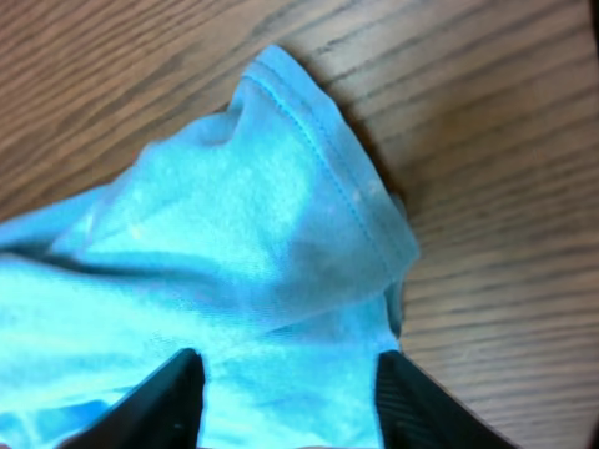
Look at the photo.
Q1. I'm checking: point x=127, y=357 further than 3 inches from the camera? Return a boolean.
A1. true

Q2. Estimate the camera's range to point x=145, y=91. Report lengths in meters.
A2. Maybe 0.175 meters.

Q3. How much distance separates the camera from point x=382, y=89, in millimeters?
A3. The depth is 155 millimeters.

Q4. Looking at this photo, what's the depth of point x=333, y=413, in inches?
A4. Its depth is about 7.3 inches.

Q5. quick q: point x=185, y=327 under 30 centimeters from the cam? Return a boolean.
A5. true

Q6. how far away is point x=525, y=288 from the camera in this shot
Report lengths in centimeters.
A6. 16.9 centimeters from the camera.

